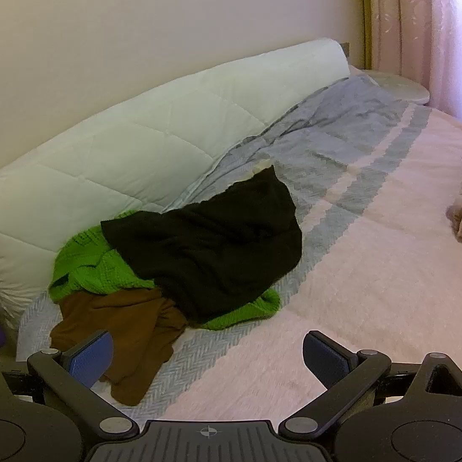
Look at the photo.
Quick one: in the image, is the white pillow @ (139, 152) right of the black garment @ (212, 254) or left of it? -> left
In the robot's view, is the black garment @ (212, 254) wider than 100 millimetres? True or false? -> true
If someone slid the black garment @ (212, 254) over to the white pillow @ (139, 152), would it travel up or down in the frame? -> up
